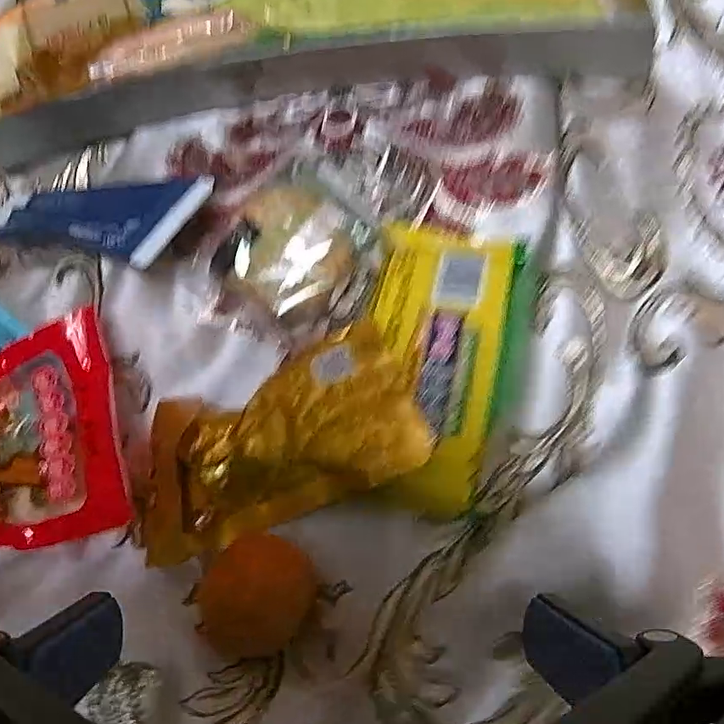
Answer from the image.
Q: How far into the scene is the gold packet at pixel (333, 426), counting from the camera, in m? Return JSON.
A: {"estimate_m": 0.206}
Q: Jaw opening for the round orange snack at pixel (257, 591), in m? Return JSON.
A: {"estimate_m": 0.034}
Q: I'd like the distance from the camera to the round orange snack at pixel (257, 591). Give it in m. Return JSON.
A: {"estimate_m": 0.182}
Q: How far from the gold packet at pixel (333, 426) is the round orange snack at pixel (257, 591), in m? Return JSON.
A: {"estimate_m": 0.059}
